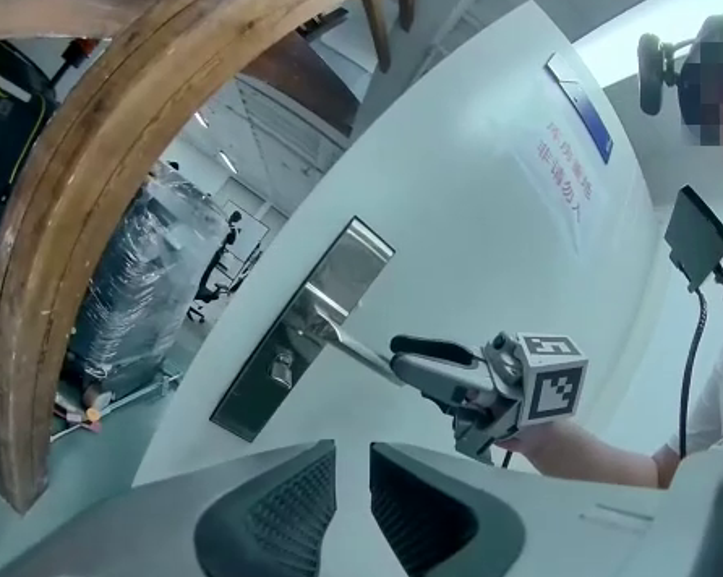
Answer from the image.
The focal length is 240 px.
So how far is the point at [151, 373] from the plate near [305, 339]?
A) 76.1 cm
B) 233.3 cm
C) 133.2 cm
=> C
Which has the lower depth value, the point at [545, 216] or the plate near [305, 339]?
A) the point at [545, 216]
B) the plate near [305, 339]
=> B
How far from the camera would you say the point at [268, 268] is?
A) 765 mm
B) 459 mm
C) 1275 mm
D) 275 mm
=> D
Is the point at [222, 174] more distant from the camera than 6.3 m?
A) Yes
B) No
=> B
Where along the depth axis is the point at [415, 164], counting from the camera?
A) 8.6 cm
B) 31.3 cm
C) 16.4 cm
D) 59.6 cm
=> B
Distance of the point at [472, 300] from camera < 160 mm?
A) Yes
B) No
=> B
